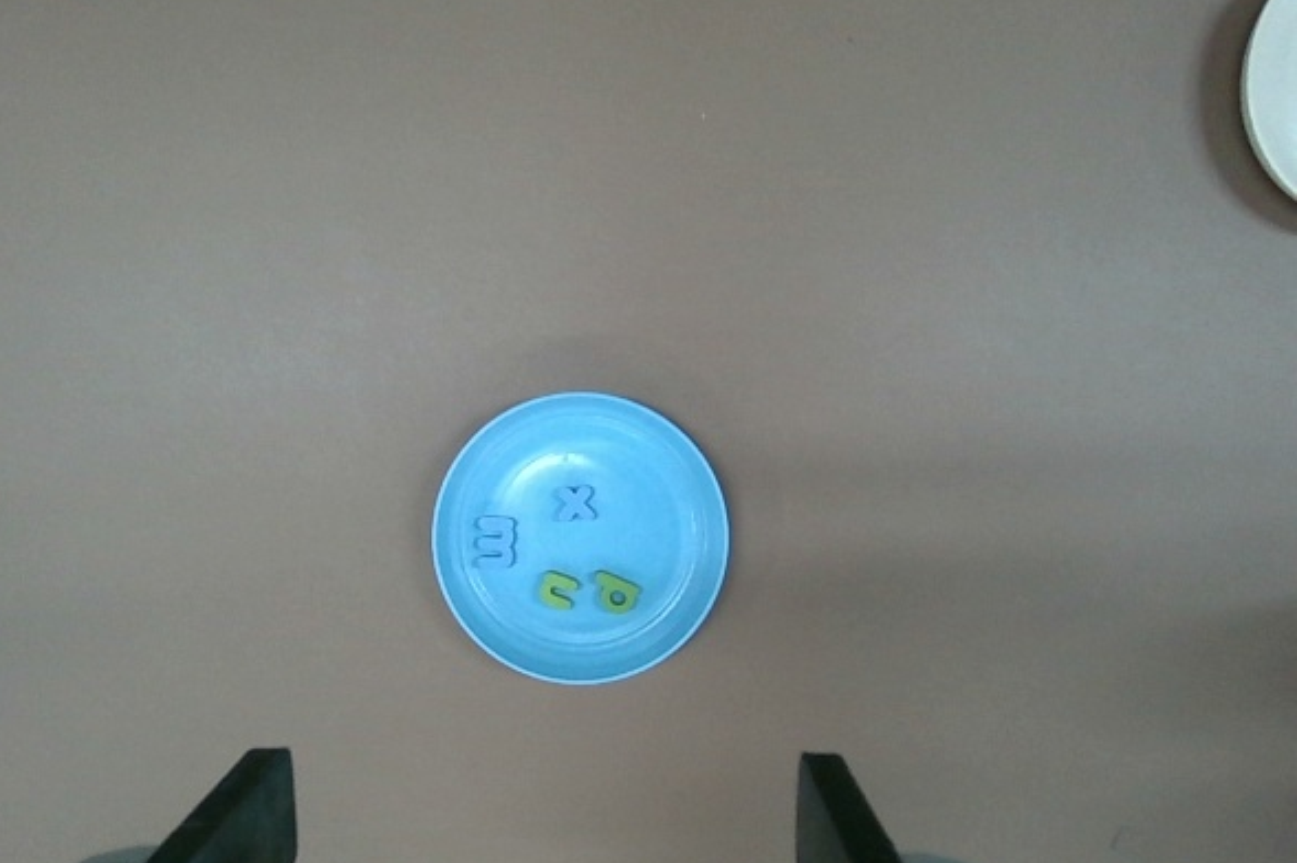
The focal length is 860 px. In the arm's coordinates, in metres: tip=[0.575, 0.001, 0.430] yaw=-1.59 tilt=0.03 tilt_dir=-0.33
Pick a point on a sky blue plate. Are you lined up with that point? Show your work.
Sky blue plate: at (637, 525)
Where the gripper would land: (580, 530)
Gap right in the image ≈ 0.040 m
Gap up in the image ≈ 0.004 m
Image right, in the arm's axes = (cos(yaw), sin(yaw)) = (cos(-1.59), sin(-1.59)) = (-0.019, -1.000)
Image up, in the arm's axes = (-sin(yaw), cos(yaw)) = (1.000, -0.019)
Move = gap right × image right + gap up × image up = 0.040 × (-0.019, -1.000) + 0.004 × (1.000, -0.019) = (0.003, -0.040) m
Target = tip + move = (0.575, 0.001) + (0.003, -0.040) = (0.578, -0.039) m
Length of the move = √(0.003² + (-0.040)²) = 0.040 m
Lined up (within 0.02 m)? 0.040 ≥ 0.02, so no
